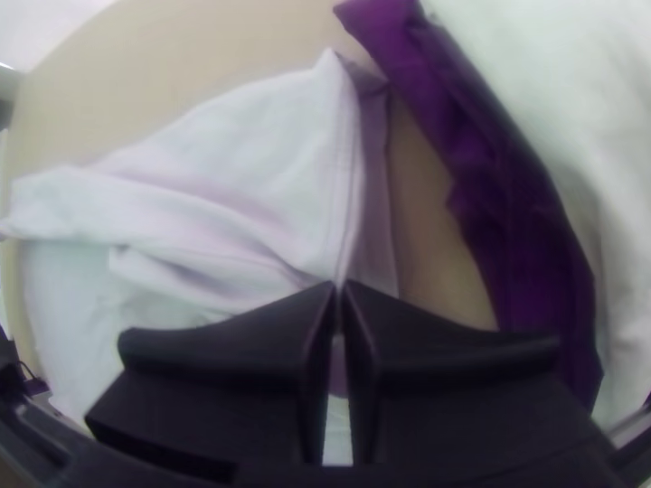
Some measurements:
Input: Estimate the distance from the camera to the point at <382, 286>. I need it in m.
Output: About 0.157 m
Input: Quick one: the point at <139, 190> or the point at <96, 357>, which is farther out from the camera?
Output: The point at <96, 357>
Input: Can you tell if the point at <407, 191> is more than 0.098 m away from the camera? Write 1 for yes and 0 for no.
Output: 1
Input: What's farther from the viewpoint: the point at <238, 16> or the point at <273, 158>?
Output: The point at <238, 16>
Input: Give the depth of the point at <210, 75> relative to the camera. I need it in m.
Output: About 0.196 m
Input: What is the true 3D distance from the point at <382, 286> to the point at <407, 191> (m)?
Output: About 0.053 m
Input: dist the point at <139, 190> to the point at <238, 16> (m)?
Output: About 0.151 m
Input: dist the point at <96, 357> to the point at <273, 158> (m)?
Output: About 0.330 m
